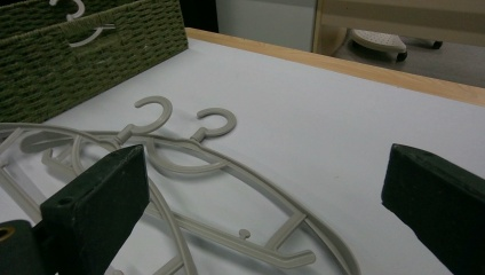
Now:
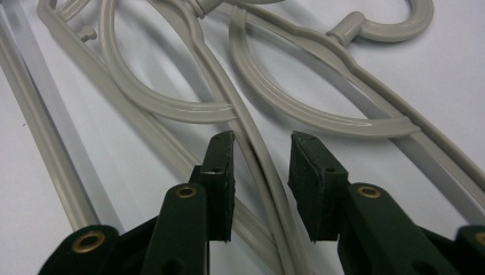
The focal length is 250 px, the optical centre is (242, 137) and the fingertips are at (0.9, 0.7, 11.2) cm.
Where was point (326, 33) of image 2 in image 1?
[190, 138]
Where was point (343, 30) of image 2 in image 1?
[196, 135]
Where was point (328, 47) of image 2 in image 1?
[191, 143]
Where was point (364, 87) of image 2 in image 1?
[208, 154]
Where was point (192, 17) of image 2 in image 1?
[117, 145]
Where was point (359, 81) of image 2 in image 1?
[206, 152]
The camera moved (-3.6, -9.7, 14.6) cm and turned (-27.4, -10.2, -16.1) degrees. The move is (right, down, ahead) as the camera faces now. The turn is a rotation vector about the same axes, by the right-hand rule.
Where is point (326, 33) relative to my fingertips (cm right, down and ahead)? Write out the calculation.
Match in image 1: (190, 138)
Lens distortion: small
With the camera's turn undone = (190, 138) rotated by (27.4, 10.2, 16.1) degrees = (252, 1)
Disparity in x = 252 − 326 = -74 px
Pixels from centre = 252 − 242 = 10 px
Depth = (focal length × move right − pixels from centre × move ahead) / disparity = (250 × (-3.6) − 10 × 14.6) / (-74) = (-900 − 146) / (-74) = -1046 / (-74) = 14.1 cm
Right of the camera = (x − centre x) × depth / focal length = (326 − 242) × 14.1 / 250 = 4.7 cm
Down from the camera = (y − centre y) × depth / focal length = (33 − 137) × 14.1 / 250 = -5.9 cm
Offset = (right, down, depth) − fingertips = (4.7, -5.9, 14.1) − (0.9, 0.7, 11.2) = (3.8, -6.6, 2.9) cm
Between the fingers? no
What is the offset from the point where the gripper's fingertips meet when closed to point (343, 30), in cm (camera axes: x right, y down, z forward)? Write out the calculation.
Match in image 1: (196, 135)
Lens distortion: small
With the camera's turn undone = (196, 135) rotated by (27.4, 10.2, 16.1) degrees = (259, -1)
Disparity in x = 259 − 343 = -84 px
Pixels from centre = 259 − 242 = 17 px
Depth = (focal length × move right − pixels from centre × move ahead) / disparity = (250 × (-3.6) − 17 × 14.6) / (-84) = (-900 − 248.2) / (-84) = -1148.2 / (-84) = 13.7 cm
Right of the camera = (x − centre x) × depth / focal length = (343 − 242) × 13.7 / 250 = 5.5 cm
Down from the camera = (y − centre y) × depth / focal length = (30 − 137) × 13.7 / 250 = -5.9 cm
Offset = (right, down, depth) − fingertips = (5.5, -5.9, 13.7) − (0.9, 0.7, 11.2) = (4.6, -6.6, 2.5) cm
Between the fingers? no
